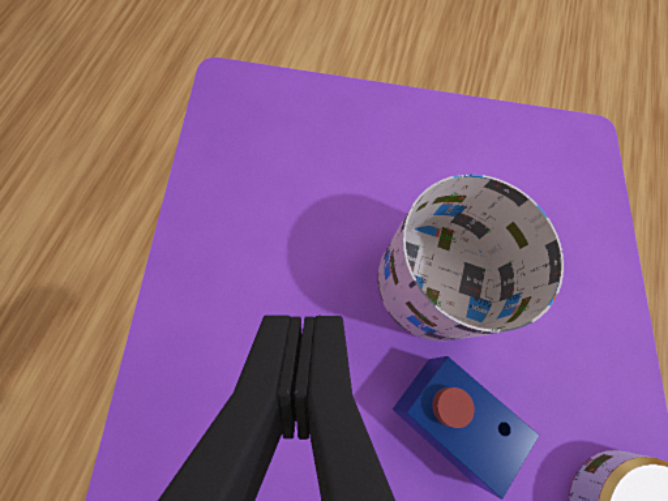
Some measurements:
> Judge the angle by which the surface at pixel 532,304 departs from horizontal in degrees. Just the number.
88
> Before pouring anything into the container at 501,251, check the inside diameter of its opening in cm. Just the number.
10
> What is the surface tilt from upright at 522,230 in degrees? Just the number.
2
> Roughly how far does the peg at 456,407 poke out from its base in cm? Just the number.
1
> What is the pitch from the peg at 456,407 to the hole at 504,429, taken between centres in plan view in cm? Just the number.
4
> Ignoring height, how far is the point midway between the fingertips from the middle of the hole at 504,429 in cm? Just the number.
14
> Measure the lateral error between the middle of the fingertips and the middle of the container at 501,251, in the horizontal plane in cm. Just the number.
13
